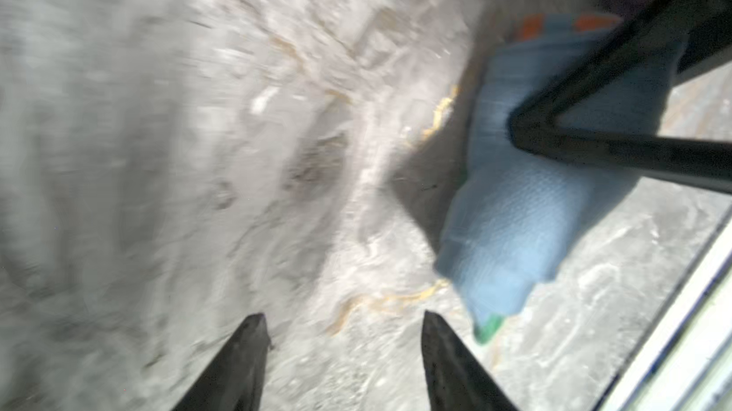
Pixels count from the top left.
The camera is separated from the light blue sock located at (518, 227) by 10.6 centimeters.
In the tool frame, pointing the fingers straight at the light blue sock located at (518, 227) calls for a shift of 6.2 centimeters right and 2.1 centimeters up.
